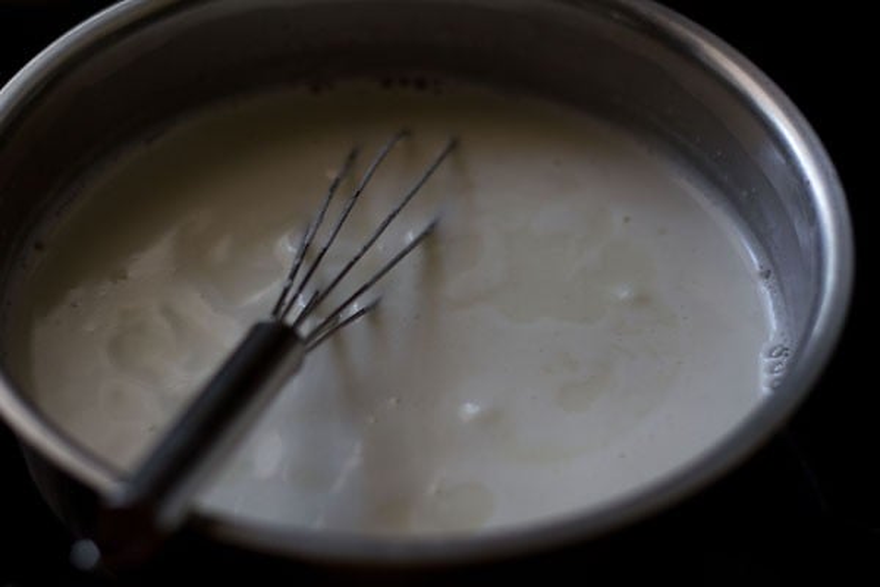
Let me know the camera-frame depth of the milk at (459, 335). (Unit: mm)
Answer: 568 mm, roughly.
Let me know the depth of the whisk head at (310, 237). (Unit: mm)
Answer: 582 mm, roughly.
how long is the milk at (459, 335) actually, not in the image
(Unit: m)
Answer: Maybe 0.23 m.
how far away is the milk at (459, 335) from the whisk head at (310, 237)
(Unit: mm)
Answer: roughly 57 mm
